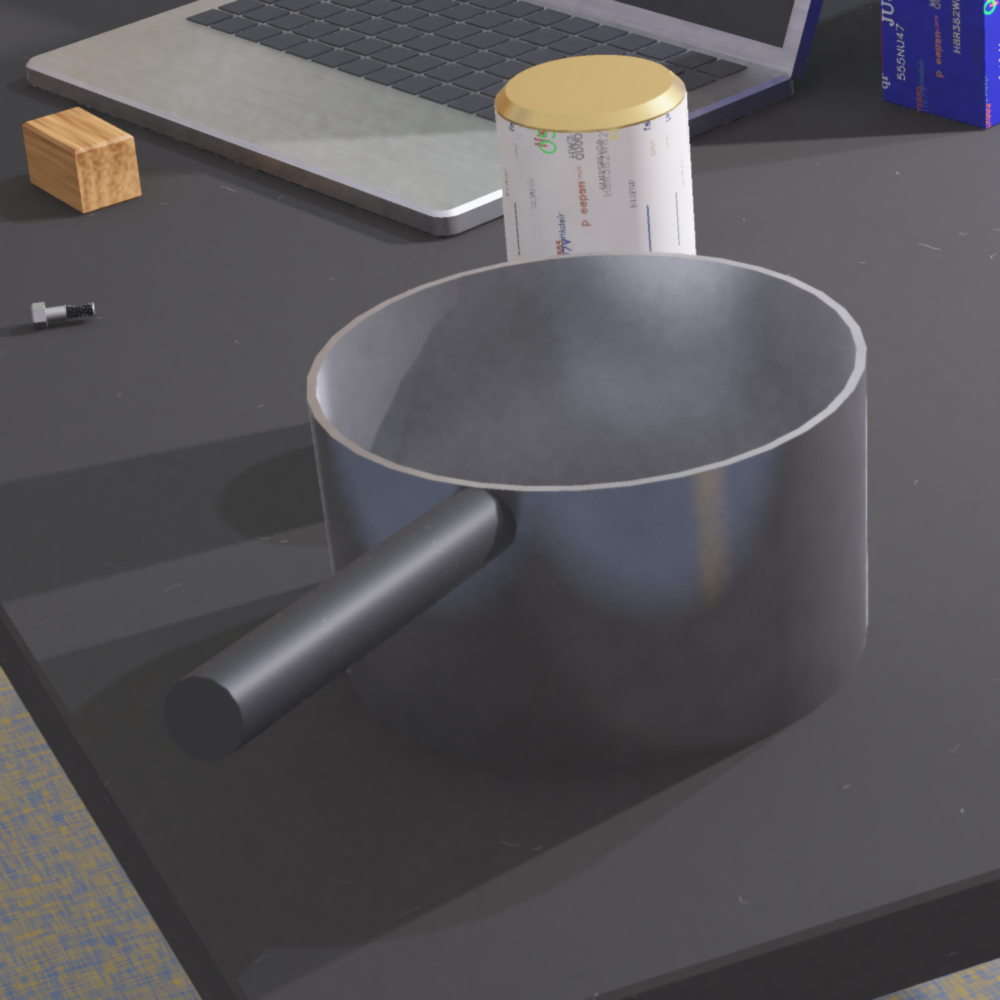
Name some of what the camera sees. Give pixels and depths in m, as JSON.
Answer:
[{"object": "bolt", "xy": [57, 314], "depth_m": 1.315}, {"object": "laptop", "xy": [408, 83], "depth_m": 1.494}]

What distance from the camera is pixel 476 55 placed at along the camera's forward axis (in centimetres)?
152.0

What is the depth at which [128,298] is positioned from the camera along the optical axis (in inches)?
52.69

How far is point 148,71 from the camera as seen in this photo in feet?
5.048

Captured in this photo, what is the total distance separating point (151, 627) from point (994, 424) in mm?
305

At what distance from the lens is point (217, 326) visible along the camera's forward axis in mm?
1307

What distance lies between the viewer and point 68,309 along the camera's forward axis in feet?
4.320

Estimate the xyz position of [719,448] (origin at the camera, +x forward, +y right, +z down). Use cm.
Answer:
(111.5, 7.2, -1.7)

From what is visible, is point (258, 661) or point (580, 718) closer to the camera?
point (258, 661)

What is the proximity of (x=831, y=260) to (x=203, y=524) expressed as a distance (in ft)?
0.975

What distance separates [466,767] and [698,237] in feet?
1.310

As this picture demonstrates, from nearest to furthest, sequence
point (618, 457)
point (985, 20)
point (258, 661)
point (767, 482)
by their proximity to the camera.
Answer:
point (258, 661) < point (767, 482) < point (618, 457) < point (985, 20)

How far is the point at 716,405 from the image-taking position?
43.65 inches

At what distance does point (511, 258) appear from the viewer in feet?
3.873

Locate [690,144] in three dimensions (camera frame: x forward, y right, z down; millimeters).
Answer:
(1438, 81, -151)

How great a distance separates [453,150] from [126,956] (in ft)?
3.525

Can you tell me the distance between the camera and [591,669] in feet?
3.210

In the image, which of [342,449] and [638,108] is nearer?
[342,449]
